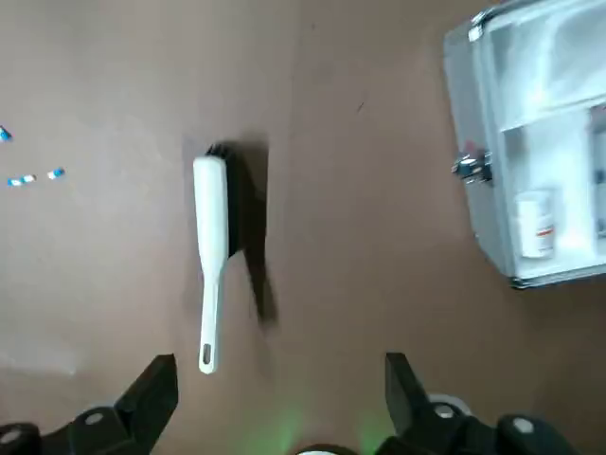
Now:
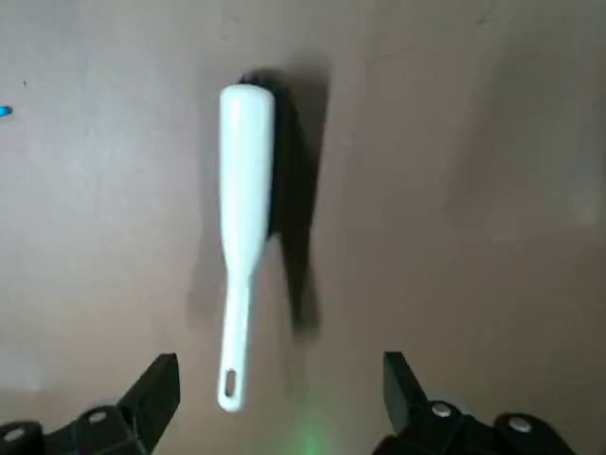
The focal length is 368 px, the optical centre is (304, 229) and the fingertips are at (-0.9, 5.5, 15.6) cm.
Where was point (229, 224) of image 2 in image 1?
[202, 246]
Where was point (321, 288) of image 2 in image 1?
[276, 291]
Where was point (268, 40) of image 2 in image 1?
[226, 121]
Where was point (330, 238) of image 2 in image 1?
[280, 254]
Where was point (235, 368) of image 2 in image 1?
[210, 343]
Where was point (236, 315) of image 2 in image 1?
[209, 306]
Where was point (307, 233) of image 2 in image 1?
[263, 252]
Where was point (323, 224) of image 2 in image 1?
[274, 244]
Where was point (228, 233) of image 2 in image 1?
[202, 252]
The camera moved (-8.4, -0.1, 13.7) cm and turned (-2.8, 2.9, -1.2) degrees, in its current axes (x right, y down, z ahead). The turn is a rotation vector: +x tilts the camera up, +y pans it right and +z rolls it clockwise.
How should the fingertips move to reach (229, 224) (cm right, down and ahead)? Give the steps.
Same point in image 1: (202, 246)
Lens distortion: small
Without the rotation = (202, 246) rotated by (2.8, -2.9, 1.2) degrees = (182, 226)
Shift in x = 182 − 229 = -47 px
Pixels from centre = 182 − 304 = -122 px
Depth = (focal length × move right − pixels from centre × move ahead) / shift = (368 × (-8.4) − (-122) × 13.7) / (-47) = (-3091.2 − (-1671.4)) / (-47) = -1419.8 / (-47) = 30.2 cm
Right of the camera = (x − centre x) × depth / focal length = (229 − 304) × 30.2 / 368 = -6.2 cm
Down from the camera = (y − centre y) × depth / focal length = (224 − 229) × 30.2 / 368 = -0.4 cm
From the fingertips = (right, down, depth) − fingertips = (-6.2, -0.4, 30.2) − (-0.9, 5.5, 15.6) = (-5.3, -5.9, 14.6) cm
Would closing now pinch that exact spot? no
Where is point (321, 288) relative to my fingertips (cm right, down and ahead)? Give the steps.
Same point in image 1: (276, 291)
Lens distortion: small
Without the rotation = (276, 291) rotated by (2.8, -2.9, 1.2) degrees = (256, 272)
Shift in x = 256 − 321 = -65 px
Pixels from centre = 256 − 304 = -48 px
Depth = (focal length × move right − pixels from centre × move ahead) / shift = (368 × (-8.4) − (-48) × 13.7) / (-65) = (-3091.2 − (-657.6)) / (-65) = -2433.6 / (-65) = 37.4 cm
Right of the camera = (x − centre x) × depth / focal length = (321 − 304) × 37.4 / 368 = 1.7 cm
Down from the camera = (y − centre y) × depth / focal length = (288 − 229) × 37.4 / 368 = 6.0 cm
From the fingertips = (right, down, depth) − fingertips = (1.7, 6.0, 37.4) − (-0.9, 5.5, 15.6) = (2.6, 0.5, 21.8) cm
Would closing now pinch that exact spot? no
